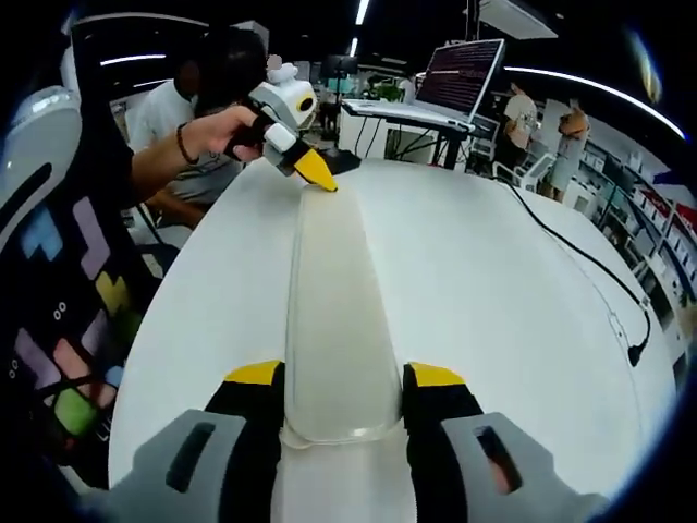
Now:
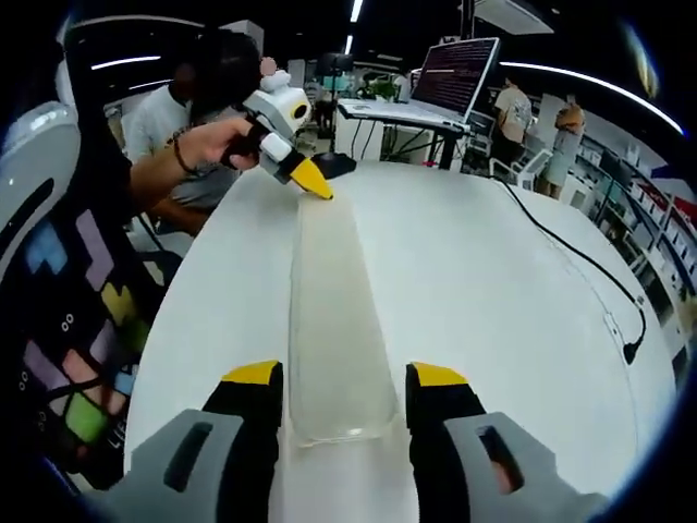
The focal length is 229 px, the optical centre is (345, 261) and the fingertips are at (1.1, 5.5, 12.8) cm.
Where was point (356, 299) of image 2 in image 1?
[361, 291]
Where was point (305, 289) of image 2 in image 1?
[306, 283]
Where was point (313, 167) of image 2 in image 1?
[318, 158]
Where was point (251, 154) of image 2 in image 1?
[255, 144]
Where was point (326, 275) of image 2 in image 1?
[328, 266]
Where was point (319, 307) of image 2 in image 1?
[321, 304]
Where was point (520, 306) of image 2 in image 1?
[526, 306]
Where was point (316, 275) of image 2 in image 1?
[319, 269]
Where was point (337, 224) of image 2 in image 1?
[342, 217]
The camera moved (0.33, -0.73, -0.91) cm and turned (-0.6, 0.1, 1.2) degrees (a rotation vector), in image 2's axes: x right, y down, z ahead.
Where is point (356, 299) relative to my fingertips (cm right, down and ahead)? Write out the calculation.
Same point in image 1: (361, 291)
Lens distortion: too large to triangulate
Estimated depth ≈ 14.4 cm
Right of the camera = (x − centre x) × depth / focal length = (356 − 345) × 14.4 / 229 = 0.7 cm
Down from the camera = (y − centre y) × depth / focal length = (299 − 261) × 14.4 / 229 = 2.4 cm
Offset = (right, down, depth) − fingertips = (0.7, 2.4, 14.4) − (1.1, 5.5, 12.8) = (-0.4, -3.1, 1.6) cm
Between the fingers? no
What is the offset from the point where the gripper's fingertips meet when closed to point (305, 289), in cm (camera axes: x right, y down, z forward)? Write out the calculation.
Same point in image 1: (306, 283)
Lens distortion: small
Corrected for the turn = (306, 283) rotated by (0.6, -0.1, -1.2) degrees = (306, 281)
Parallax in y = 281 − 289 = -8 px, too small to triangulate
Estimated depth ≈ 14.7 cm
Right of the camera = (x − centre x) × depth / focal length = (305 − 345) × 14.7 / 229 = -2.6 cm
Down from the camera = (y − centre y) × depth / focal length = (289 − 261) × 14.7 / 229 = 1.8 cm
Offset = (right, down, depth) − fingertips = (-2.6, 1.8, 14.7) − (1.1, 5.5, 12.8) = (-3.7, -3.7, 1.9) cm
Between the fingers? no
